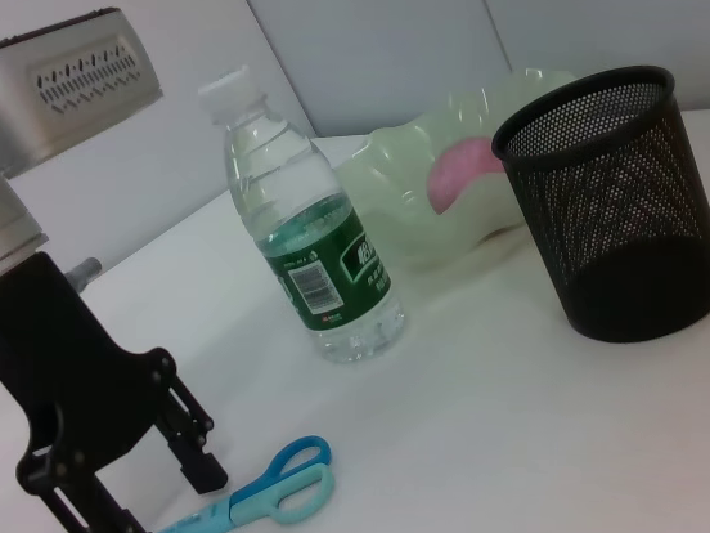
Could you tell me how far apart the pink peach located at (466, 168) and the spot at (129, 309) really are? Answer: 384 millimeters
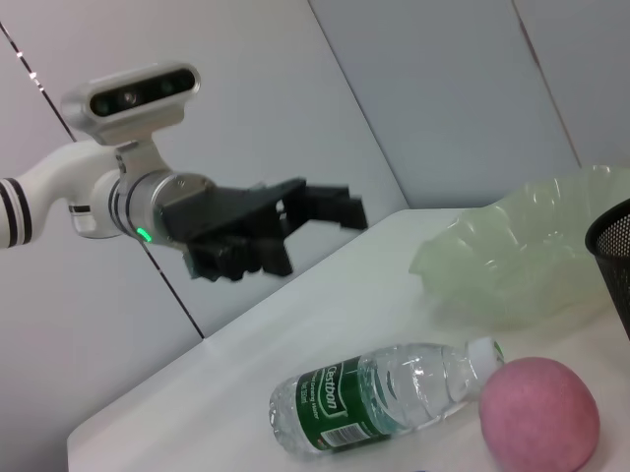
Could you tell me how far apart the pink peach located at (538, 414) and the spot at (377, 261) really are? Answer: 504 millimeters
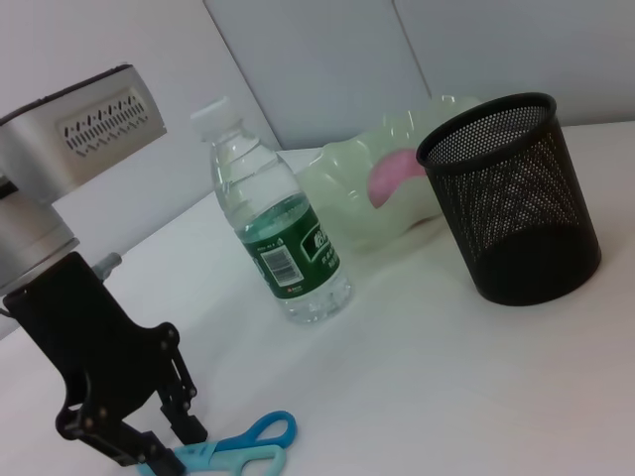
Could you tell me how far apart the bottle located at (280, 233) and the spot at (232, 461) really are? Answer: 154 millimeters
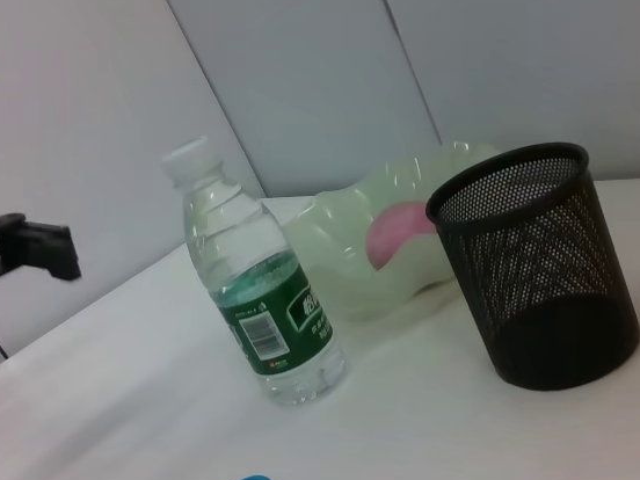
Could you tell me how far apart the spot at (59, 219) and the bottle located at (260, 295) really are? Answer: 546 millimeters
